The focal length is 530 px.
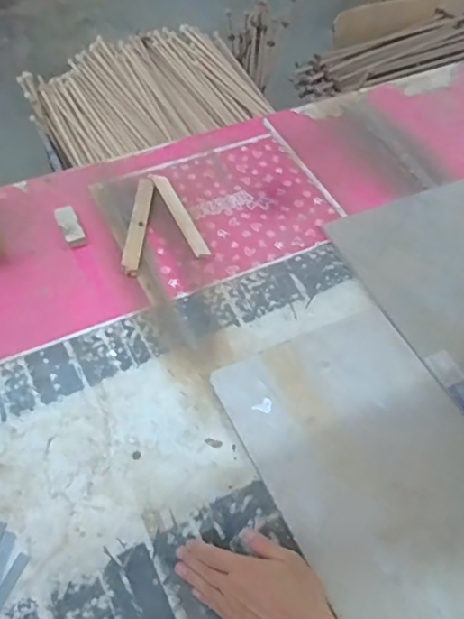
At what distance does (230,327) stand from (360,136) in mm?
540

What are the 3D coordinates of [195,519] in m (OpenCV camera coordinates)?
(-0.045, 0.262, 0.652)

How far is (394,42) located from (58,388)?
55.19 inches

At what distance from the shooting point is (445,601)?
1.968 feet

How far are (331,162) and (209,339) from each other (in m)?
0.479

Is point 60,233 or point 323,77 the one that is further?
point 323,77

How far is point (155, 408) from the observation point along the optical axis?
74.0 cm

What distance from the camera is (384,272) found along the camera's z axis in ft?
2.982

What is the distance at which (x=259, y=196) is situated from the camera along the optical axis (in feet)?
3.310

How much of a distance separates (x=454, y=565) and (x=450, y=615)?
0.188 ft

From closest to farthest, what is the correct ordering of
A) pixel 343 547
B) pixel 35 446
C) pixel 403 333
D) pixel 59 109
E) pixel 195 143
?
1. pixel 343 547
2. pixel 35 446
3. pixel 403 333
4. pixel 195 143
5. pixel 59 109

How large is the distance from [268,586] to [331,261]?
0.555 m

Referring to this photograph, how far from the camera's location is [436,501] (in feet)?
2.187

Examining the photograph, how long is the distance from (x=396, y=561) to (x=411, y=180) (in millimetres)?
718

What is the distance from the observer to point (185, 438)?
71.5 centimetres

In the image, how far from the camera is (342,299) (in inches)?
34.39

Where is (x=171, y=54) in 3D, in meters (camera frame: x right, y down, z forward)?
(-0.176, -0.737, 1.593)

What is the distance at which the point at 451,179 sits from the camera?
106.7 cm

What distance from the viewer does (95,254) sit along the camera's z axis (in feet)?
2.912

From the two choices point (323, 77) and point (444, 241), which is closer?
point (444, 241)

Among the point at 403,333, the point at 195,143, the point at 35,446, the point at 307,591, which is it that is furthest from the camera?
the point at 195,143

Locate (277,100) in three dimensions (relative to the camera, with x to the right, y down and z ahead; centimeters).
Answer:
(13.4, -62.1, 163.2)

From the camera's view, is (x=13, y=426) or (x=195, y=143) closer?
(x=13, y=426)
